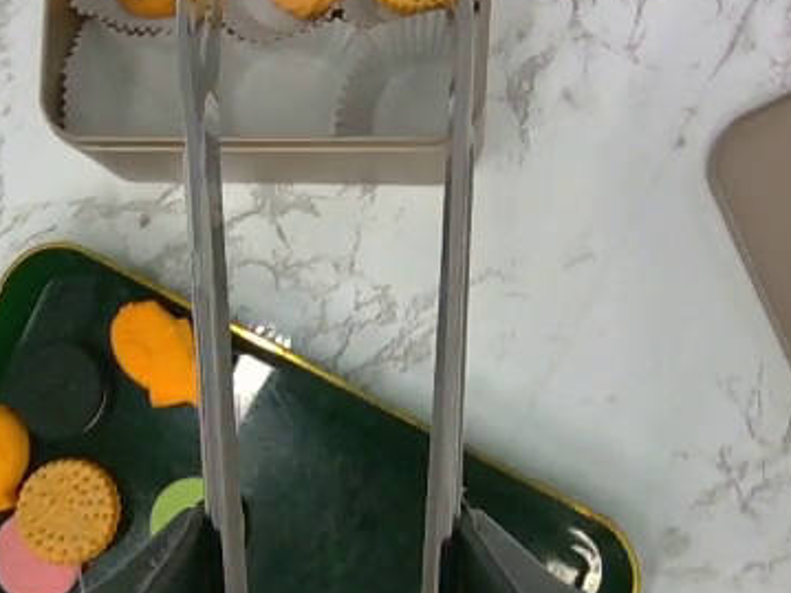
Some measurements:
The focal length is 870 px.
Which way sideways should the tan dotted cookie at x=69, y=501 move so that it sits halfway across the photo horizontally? right
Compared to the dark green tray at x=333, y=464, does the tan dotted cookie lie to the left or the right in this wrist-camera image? left
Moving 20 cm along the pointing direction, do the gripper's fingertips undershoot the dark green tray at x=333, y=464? no
